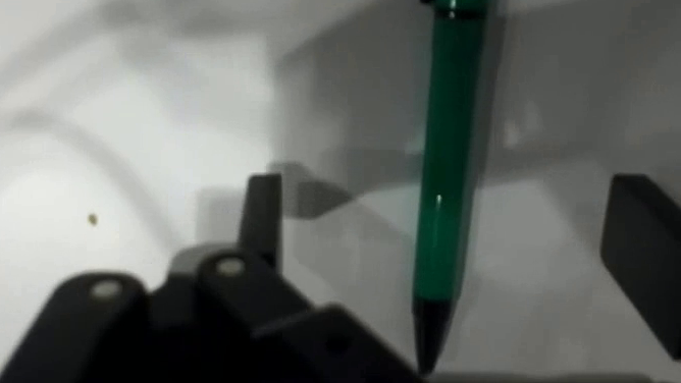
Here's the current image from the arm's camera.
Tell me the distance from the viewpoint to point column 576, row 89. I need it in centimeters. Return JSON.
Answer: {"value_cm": 16.5}
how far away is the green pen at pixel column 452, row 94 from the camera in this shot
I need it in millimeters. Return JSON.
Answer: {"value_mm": 151}
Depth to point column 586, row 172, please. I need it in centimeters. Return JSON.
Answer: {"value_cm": 17.2}
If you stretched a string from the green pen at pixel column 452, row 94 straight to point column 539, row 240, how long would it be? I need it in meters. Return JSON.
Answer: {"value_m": 0.047}
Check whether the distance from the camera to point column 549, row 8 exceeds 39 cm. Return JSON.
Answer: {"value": false}
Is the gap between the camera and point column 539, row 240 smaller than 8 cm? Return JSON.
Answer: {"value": false}
